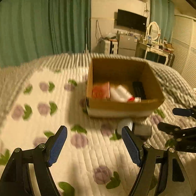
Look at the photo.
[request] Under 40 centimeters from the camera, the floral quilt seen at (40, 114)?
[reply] yes
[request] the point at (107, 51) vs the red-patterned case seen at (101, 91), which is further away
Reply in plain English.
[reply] Of the point at (107, 51) and the red-patterned case seen at (101, 91), the one farther from the camera is the point at (107, 51).
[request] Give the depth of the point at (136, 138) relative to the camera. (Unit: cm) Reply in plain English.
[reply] The camera sees the point at (136, 138) at a depth of 8.1 centimeters.
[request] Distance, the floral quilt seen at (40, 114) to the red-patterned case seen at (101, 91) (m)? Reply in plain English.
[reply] The estimated distance from the red-patterned case seen at (101, 91) to the floral quilt seen at (40, 114) is 0.212 meters.
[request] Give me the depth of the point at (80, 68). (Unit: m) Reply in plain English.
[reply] The point at (80, 68) is at a depth of 0.442 meters.
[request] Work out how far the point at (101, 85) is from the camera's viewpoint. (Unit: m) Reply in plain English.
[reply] The camera sees the point at (101, 85) at a depth of 0.377 meters.
